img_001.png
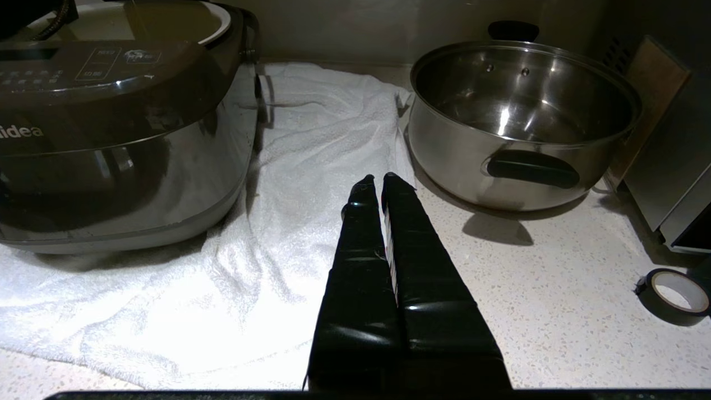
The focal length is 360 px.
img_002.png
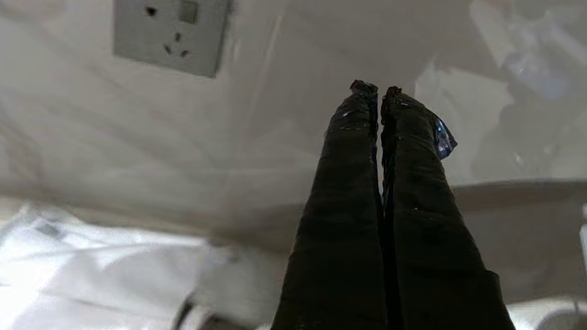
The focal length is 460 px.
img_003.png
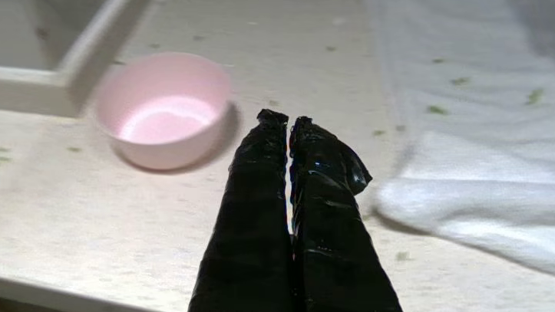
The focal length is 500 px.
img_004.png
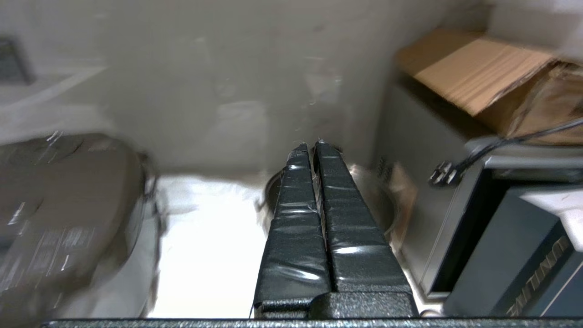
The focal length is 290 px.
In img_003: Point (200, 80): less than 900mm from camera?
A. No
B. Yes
B.

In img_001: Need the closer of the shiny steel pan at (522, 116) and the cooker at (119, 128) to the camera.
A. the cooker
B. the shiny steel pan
A.

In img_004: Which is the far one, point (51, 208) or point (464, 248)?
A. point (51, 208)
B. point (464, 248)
B.

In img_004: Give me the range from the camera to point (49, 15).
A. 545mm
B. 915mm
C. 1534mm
A.

